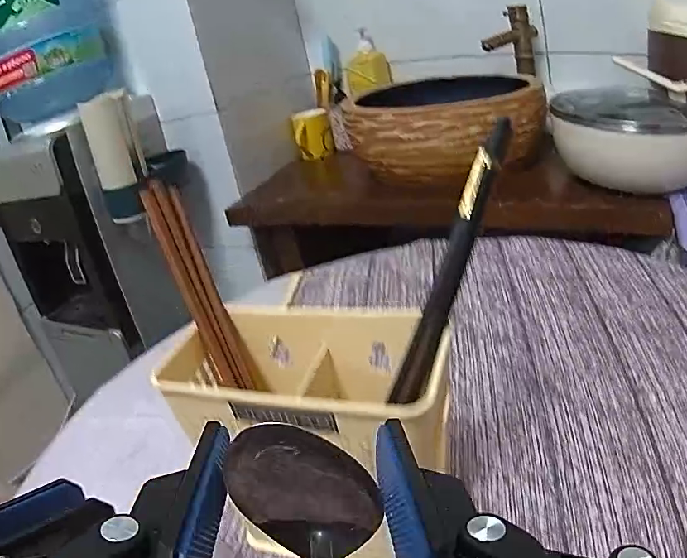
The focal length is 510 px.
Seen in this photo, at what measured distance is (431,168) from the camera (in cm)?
82.3

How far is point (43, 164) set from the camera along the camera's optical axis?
788mm

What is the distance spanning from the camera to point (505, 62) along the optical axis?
41.65 inches

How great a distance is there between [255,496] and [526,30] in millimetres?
1077

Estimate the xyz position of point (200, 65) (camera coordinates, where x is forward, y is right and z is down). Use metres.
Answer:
(0.907, -0.272, -0.420)

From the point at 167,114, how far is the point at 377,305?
28.02 inches

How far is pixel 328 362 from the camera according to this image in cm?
28.4

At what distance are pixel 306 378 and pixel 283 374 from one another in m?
0.04

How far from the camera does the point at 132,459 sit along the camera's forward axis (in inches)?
16.06

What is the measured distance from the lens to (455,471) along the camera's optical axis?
1.138 feet

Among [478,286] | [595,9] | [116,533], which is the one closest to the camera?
[116,533]

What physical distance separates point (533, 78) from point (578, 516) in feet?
2.83

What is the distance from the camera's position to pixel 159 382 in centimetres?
24.3

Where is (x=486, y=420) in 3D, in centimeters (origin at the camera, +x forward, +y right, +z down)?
(38.4, 11.5, 11.1)

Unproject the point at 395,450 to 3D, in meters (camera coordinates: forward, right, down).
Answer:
(0.110, 0.012, 0.038)

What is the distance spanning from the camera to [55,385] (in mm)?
1141

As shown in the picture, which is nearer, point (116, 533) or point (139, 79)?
point (116, 533)

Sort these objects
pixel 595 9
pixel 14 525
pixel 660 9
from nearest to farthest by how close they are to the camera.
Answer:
pixel 14 525, pixel 660 9, pixel 595 9

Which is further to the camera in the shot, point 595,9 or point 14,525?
point 595,9

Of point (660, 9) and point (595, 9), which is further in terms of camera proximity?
point (595, 9)

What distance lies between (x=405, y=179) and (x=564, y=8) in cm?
58.1

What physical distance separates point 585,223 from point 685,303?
0.27m

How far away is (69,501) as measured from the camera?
0.16 meters
